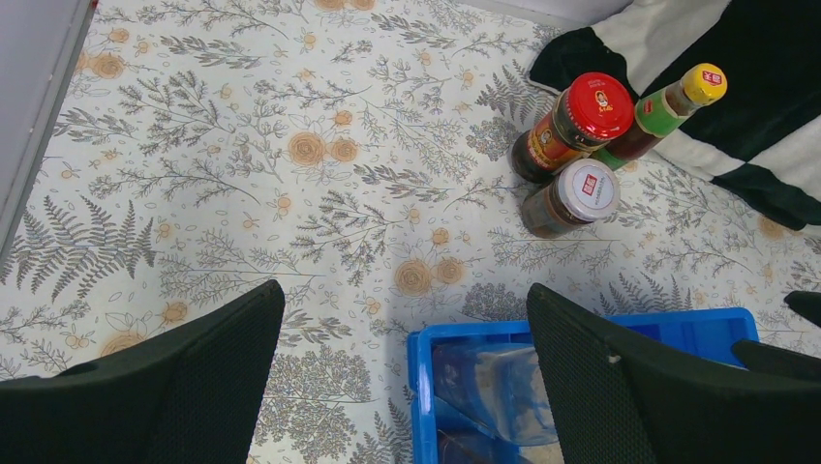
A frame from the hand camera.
How far are the gripper fingertips from the jar at (x=577, y=200) in centimetres? -> 29.7
Robot, is the red lid at (x=599, y=101) under 40 cm from your finger tips? -> yes
how far is the cap at (x=705, y=79) in front of gripper along the direction its pointing
In centimetres, please. -> 22.9
